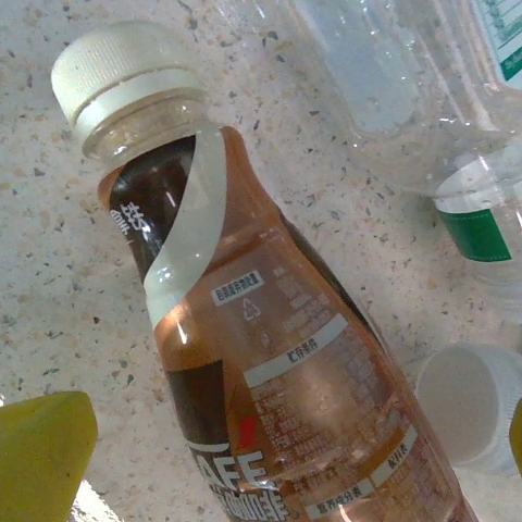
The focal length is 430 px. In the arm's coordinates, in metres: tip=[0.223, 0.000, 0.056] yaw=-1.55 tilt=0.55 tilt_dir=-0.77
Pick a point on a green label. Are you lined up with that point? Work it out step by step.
Green label: at (479, 235)
Where the gripper would land: (301, 416)
Error right in the image ~ 0.064 m
Error up in the image ~ 0.039 m
Image right, in the arm's axes = (cos(yaw), sin(yaw)) = (cos(-1.55), sin(-1.55)) = (0.021, -1.000)
Image up, in the arm's axes = (-sin(yaw), cos(yaw)) = (1.000, 0.021)
Move = error right * image right + error up * image up = 0.064 * (0.021, -1.000) + 0.039 * (1.000, 0.021) = (0.040, -0.063) m
New position = tip + move = (0.223, 0.000) + (0.040, -0.063) = (0.263, -0.063) m
Distance to move = sqrt(0.040**2 + (-0.063)**2) = 0.075 m
Lined up (within 0.02 m)? 0.075 >= 0.02, so no
